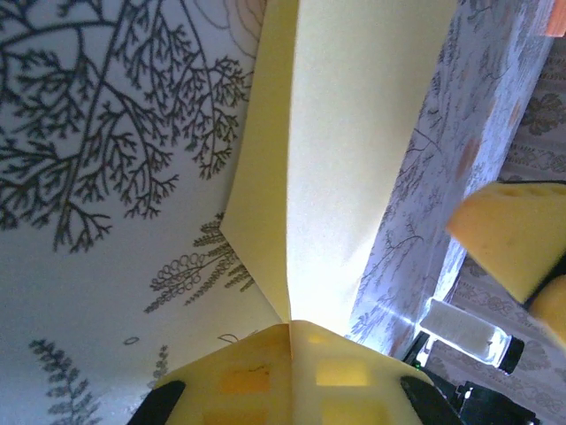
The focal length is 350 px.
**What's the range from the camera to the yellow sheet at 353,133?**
Approx. 11.0 cm.

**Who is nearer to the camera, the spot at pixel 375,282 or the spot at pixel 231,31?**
The spot at pixel 231,31.

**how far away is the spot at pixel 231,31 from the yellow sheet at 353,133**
Approx. 5.8 cm.

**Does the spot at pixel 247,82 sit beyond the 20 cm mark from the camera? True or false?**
False.

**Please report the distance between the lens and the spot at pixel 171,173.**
Approx. 6.3 cm.

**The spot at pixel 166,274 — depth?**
Approx. 7.1 cm.

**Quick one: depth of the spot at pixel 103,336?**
Approx. 6.4 cm.

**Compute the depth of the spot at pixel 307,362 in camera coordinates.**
Approx. 6.9 cm.

